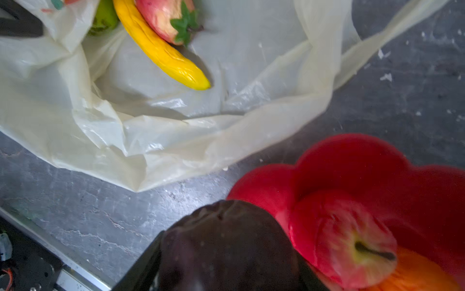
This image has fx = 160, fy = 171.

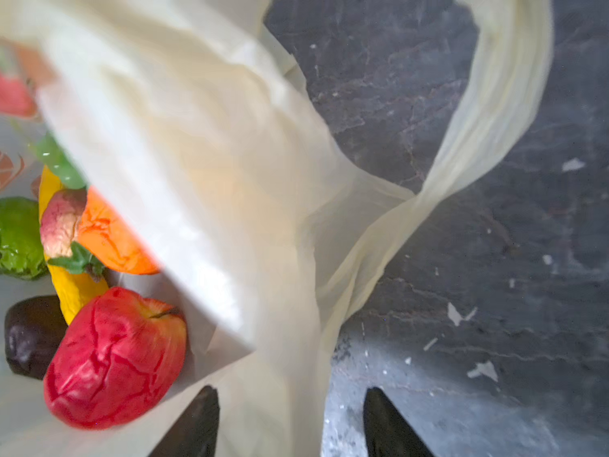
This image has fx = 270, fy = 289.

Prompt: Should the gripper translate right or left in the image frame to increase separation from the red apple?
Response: Right

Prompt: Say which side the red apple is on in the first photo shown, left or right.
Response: Right

